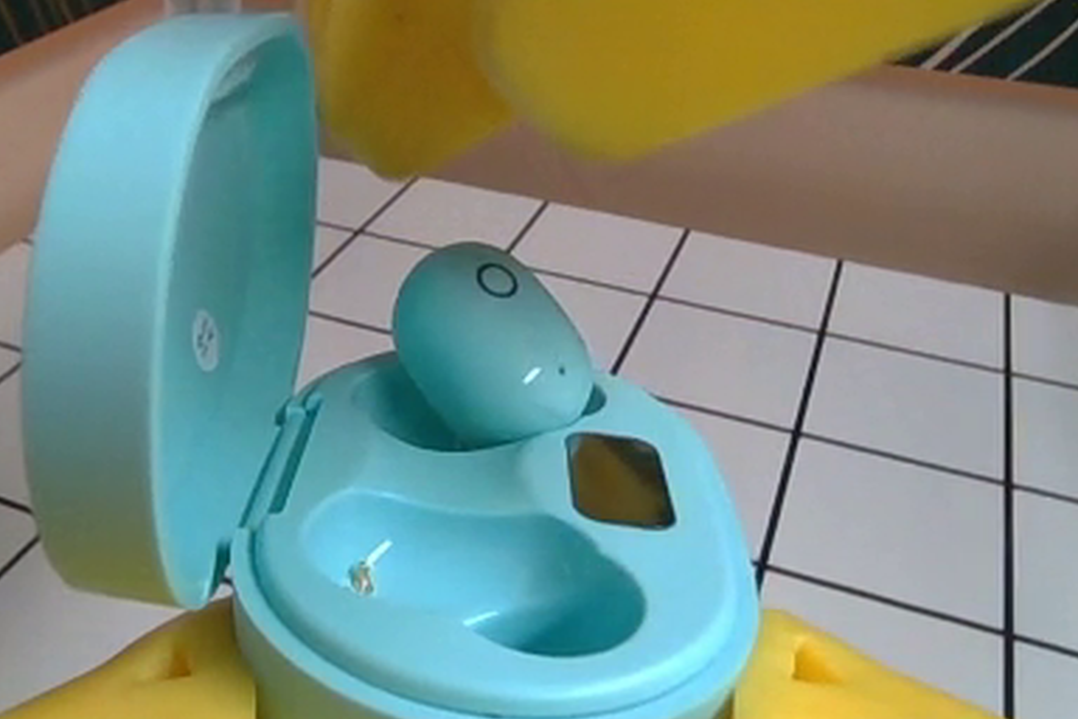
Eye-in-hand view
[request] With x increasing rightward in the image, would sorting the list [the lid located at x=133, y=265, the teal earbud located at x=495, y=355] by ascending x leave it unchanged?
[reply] yes
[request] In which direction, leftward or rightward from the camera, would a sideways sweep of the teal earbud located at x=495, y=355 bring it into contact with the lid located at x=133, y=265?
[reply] leftward
